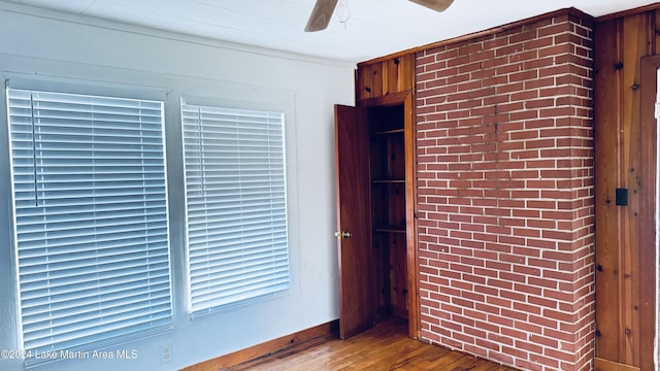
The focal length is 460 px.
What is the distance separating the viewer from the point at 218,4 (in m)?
2.55

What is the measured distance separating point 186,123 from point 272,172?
77 centimetres

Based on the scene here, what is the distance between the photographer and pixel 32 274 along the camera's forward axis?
2510 mm

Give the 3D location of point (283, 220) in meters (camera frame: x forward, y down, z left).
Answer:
(3.61, 0.27, 0.37)

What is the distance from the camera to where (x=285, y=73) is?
3611mm

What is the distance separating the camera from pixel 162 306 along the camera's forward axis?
9.84 feet

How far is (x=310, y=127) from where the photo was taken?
379cm

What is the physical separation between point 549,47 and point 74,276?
10.4 ft

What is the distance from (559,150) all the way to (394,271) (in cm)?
201

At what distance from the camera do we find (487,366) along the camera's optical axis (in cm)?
319

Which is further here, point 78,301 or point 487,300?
point 487,300

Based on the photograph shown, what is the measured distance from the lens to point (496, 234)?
125 inches

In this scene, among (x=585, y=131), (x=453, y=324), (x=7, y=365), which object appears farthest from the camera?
(x=453, y=324)

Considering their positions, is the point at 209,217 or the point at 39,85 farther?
the point at 209,217

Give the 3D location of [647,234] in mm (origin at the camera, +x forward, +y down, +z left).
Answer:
(2832, 304, -1968)

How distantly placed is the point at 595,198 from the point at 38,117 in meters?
3.43

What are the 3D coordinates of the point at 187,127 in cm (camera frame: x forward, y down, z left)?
(309, -39, 97)

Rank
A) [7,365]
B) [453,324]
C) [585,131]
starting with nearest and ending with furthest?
[7,365] → [585,131] → [453,324]

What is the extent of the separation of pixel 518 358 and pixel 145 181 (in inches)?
108

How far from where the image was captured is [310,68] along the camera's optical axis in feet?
12.4

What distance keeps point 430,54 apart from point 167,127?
2.01 metres

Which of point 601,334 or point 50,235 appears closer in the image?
point 50,235

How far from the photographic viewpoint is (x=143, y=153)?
2.89 m
